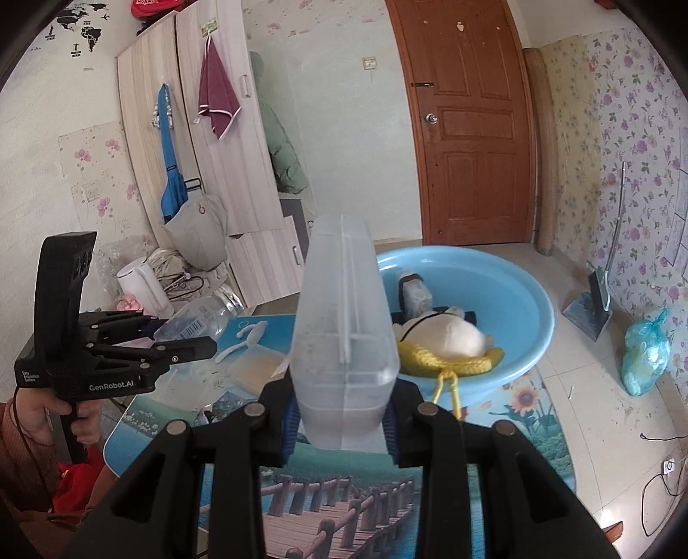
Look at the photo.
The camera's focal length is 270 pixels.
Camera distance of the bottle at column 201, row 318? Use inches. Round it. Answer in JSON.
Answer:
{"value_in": 8}
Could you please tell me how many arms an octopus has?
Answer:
An octopus has eight arms.
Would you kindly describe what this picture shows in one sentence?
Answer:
Grippers are being used over a low table with a scenic printed top in a room with a wooden door, a pale wardrobe and floral wallpaper.
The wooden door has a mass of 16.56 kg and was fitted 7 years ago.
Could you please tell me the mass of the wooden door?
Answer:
The wooden door has a mass of 16.56 kg.
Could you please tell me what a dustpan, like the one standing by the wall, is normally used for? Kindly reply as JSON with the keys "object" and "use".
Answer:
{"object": "dustpan", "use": "collecting swept-up dust and dirt"}
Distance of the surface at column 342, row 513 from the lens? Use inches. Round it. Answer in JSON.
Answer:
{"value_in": 7}
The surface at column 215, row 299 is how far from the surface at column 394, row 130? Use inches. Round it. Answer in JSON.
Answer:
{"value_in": 62}
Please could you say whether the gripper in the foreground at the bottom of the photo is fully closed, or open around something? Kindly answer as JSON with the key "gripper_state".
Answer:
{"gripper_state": "open around something"}
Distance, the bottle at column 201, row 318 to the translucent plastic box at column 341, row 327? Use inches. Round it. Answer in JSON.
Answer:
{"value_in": 7}
